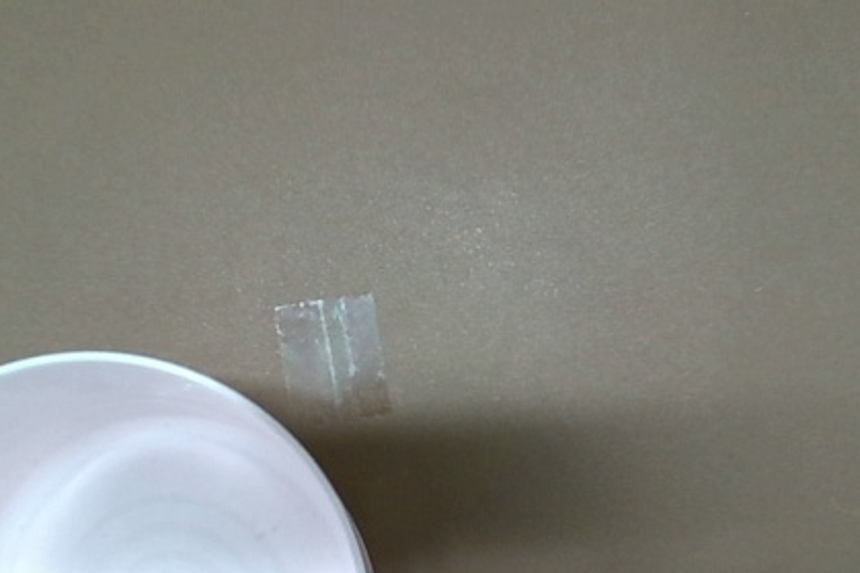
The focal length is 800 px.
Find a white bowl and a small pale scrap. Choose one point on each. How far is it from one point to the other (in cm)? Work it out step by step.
White bowl: pixel (85, 541), depth ≈ 19.1 cm
Small pale scrap: pixel (331, 356), depth ≈ 18.9 cm
Offset across the image ≈ 7.5 cm
Depth offset = 19.1 - 18.9 = 0.2 cm
Distance = √(offset across the image² + depth offset²) = √(7.5² + 0.2²) = 7.5 cm
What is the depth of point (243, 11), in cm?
19.1
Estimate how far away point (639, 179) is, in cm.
18.9
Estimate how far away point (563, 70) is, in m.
0.190
